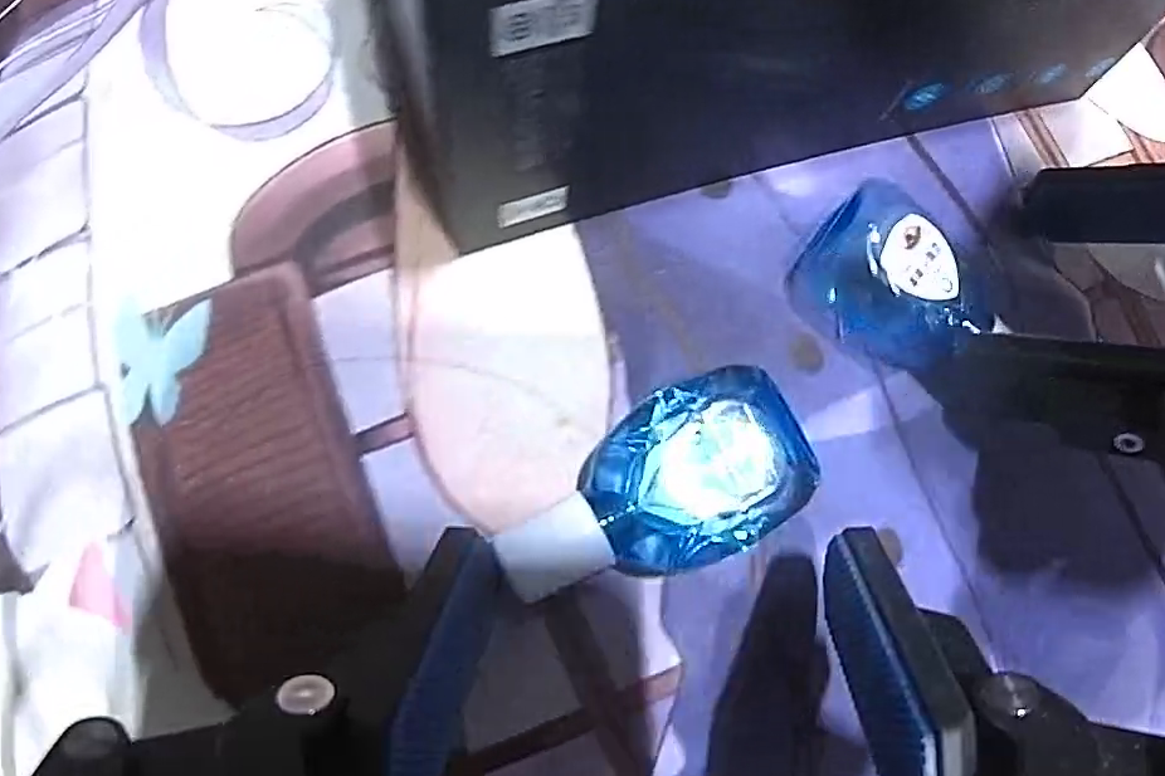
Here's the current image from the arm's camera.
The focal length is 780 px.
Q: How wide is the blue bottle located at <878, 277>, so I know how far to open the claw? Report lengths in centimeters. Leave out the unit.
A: 3.5
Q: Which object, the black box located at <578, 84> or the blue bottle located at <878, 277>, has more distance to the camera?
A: blue bottle
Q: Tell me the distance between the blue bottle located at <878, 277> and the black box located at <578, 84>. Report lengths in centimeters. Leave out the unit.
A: 6.8
